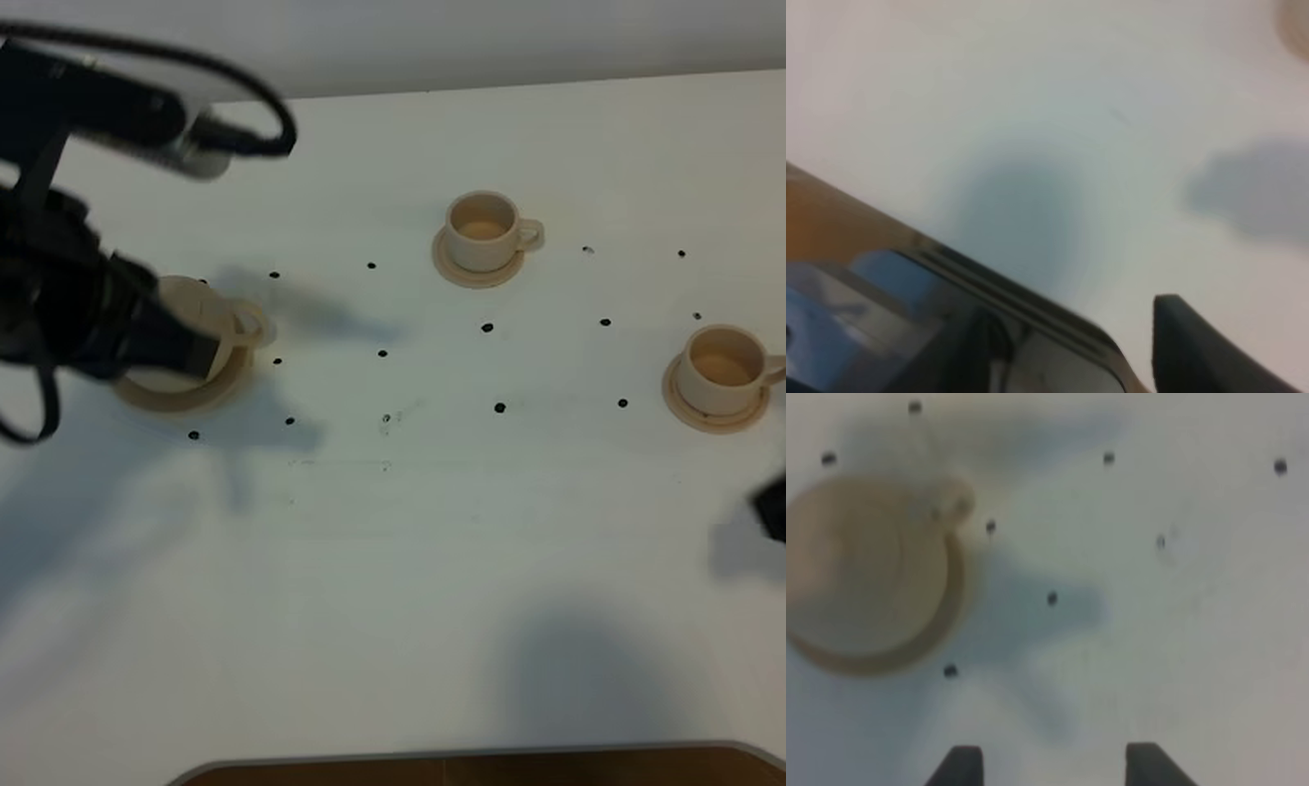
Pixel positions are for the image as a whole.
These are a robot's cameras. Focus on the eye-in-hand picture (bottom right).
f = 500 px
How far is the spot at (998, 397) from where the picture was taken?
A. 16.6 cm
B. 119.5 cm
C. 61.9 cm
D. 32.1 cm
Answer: D
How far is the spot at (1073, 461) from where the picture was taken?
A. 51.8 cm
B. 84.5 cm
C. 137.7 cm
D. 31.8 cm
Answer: D
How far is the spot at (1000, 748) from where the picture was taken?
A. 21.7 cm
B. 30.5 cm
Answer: B
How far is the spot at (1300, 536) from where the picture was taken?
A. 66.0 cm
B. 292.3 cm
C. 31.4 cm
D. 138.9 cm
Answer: C
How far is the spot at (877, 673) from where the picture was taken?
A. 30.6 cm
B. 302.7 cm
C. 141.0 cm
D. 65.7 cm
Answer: A
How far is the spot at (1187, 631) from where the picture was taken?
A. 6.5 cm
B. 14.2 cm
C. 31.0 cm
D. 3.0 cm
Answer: C
